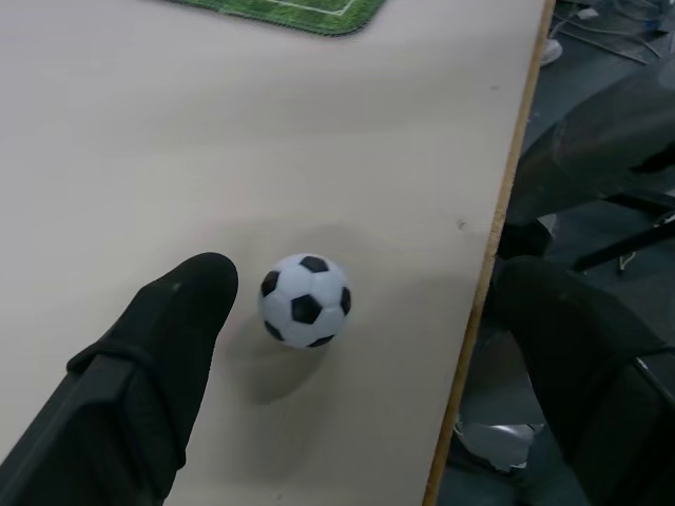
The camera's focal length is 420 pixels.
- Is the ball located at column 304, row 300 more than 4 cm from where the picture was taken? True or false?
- true
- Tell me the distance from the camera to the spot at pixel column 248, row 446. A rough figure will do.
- 10 cm
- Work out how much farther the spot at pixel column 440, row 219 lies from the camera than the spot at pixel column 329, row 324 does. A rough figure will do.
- 4 cm
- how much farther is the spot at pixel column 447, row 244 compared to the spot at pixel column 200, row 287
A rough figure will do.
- 5 cm
